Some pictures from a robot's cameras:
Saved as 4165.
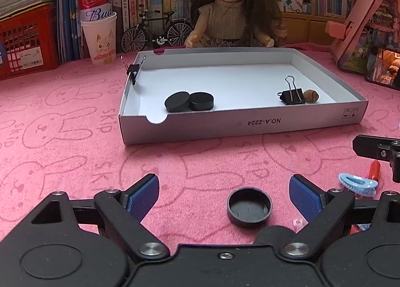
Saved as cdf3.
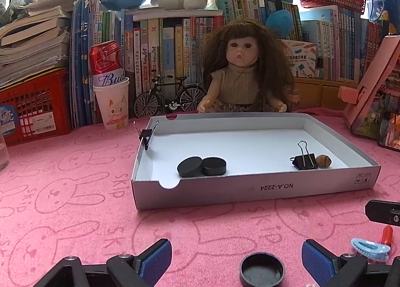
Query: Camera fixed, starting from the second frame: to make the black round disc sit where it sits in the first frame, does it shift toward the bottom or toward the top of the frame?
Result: Toward the top
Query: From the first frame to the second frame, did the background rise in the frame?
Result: No
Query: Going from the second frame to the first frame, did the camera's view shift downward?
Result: Yes
